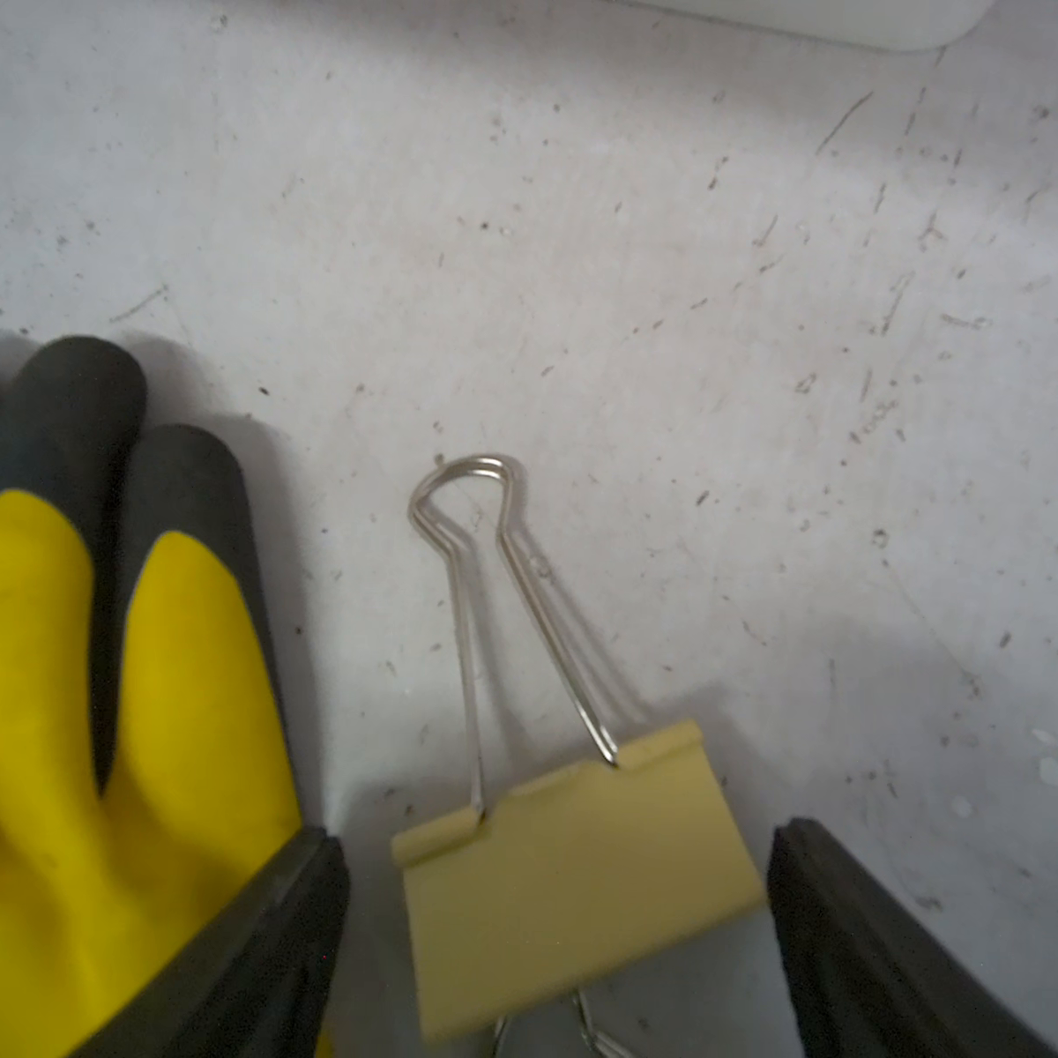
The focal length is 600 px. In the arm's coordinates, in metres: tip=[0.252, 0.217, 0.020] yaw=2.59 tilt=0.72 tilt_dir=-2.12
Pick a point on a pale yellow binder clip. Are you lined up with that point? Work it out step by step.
Pale yellow binder clip: at (559, 883)
Going straight down, the gripper lands at: (554, 854)
Offset right in the image ≈ 0.001 m
Offset up in the image ≈ -0.003 m
Image right, in the arm's axes = (cos(yaw), sin(yaw)) = (cos(2.59), sin(2.59)) = (-0.852, 0.524)
Image up, in the arm's axes = (-sin(yaw), cos(yaw)) = (-0.524, -0.852)
Move = offset right · image right + offset up · image up = 0.001 · (-0.852, 0.524) + (-0.003) · (-0.524, -0.852) = (0.001, 0.003) m
Goal = tip + move = (0.252, 0.217) + (0.001, 0.003) = (0.253, 0.220) m
Length of the move = √(0.001² + 0.003²) = 0.003 m
Lined up (within 0.02 m)? 0.003 < 0.02, so yes
